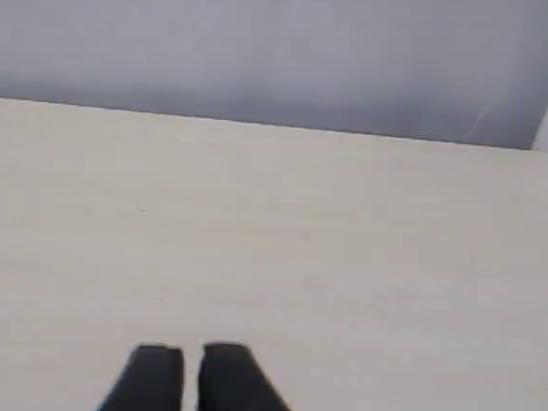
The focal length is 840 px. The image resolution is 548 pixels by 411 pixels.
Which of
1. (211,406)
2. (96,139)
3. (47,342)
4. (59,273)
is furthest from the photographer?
(96,139)

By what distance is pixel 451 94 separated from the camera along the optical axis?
0.712 m

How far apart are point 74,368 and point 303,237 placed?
19.1cm

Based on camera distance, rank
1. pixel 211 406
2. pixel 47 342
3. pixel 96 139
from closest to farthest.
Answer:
pixel 211 406 → pixel 47 342 → pixel 96 139

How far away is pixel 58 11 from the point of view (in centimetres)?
65.6

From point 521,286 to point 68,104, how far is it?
0.379 metres

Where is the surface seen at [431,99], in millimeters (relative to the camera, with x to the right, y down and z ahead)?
(127, -86, 714)

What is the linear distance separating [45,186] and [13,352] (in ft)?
0.571

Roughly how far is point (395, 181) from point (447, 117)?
4.67 inches

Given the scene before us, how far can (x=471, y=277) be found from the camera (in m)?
0.529

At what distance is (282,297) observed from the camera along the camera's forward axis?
0.479 meters

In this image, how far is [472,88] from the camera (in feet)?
2.331

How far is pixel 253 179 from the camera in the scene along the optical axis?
603 mm

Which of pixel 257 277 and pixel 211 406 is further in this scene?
pixel 257 277

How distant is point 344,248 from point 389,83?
0.702 feet

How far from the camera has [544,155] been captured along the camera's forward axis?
71.6 centimetres

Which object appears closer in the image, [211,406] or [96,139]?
[211,406]

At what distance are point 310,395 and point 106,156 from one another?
0.885ft

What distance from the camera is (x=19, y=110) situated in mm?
655

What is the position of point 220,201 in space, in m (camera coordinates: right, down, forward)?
(-0.036, -0.003, 0.567)

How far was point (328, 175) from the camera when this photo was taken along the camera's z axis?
0.626 metres

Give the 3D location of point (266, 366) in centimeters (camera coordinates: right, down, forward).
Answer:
(-0.4, 8.0, 42.3)

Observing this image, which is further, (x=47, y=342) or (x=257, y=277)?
(x=257, y=277)
